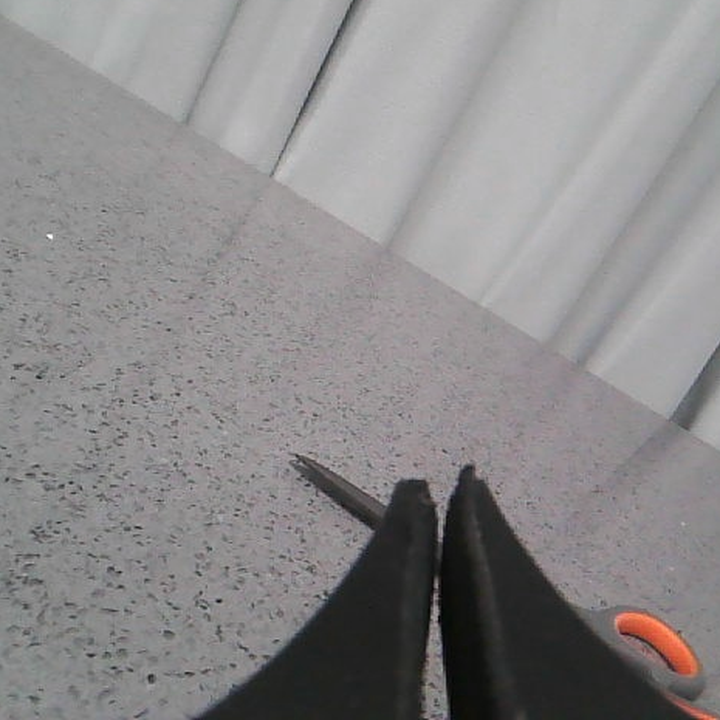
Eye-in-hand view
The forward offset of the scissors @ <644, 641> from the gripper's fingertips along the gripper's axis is 16.1cm.
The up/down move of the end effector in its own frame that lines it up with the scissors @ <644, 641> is 17.3cm down.
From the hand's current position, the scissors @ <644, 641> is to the right.
